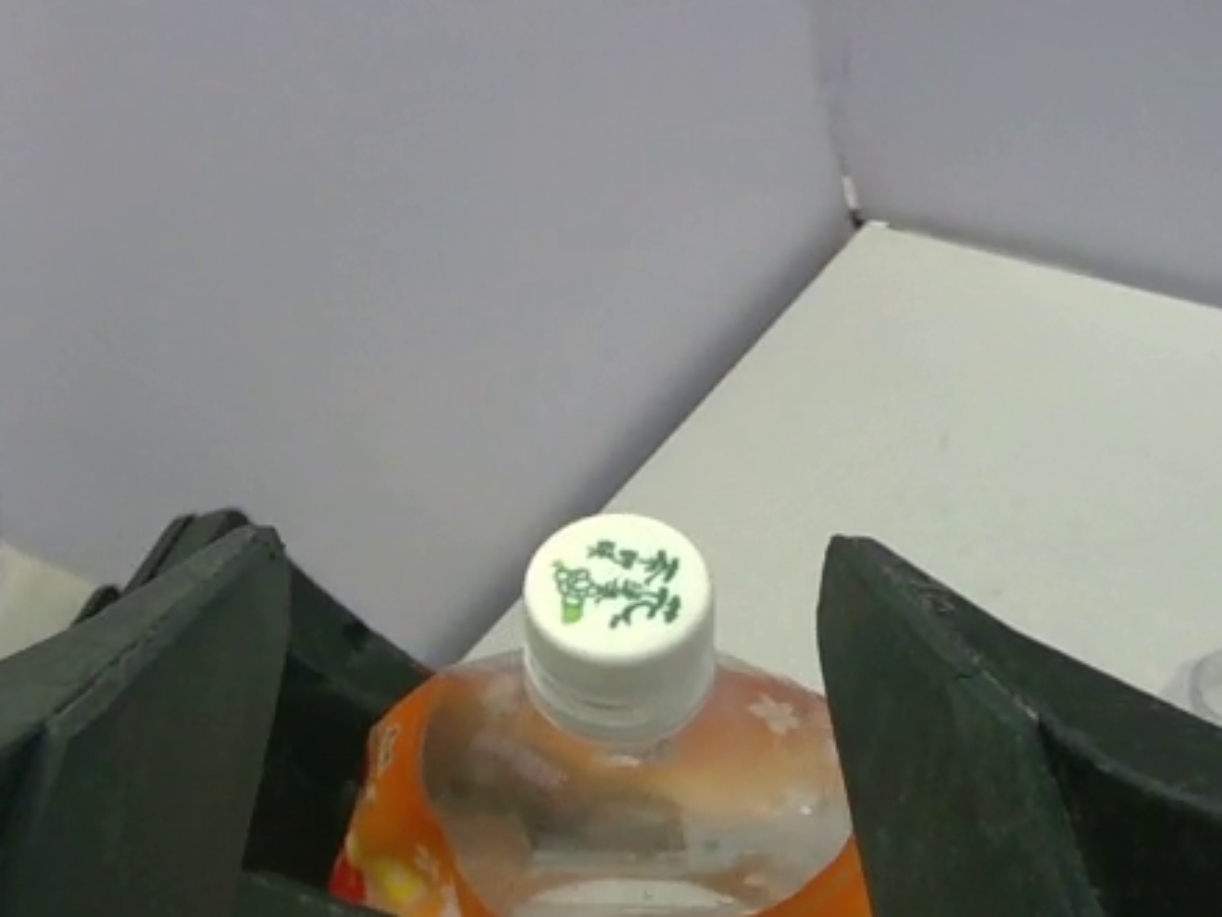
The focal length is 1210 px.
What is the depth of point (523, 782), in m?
0.207
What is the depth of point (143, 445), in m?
0.654
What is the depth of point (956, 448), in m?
0.842
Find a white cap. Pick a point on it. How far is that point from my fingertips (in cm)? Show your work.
Where the fingertips would meet: pixel (546, 552), depth: about 14.9 cm
White cap: pixel (617, 584), depth: about 19.0 cm
Ahead = object depth - fingertip depth = 19.0 - 14.9 = 4.1 cm
Right of the fingertips: about 1.0 cm
Down from the fingertips: about 1.0 cm
Total distance = sqrt(ahead^2 + right^2 + down^2) = sqrt(4.1^2 + 1.0^2 + 1.0^2) = 4.3 cm
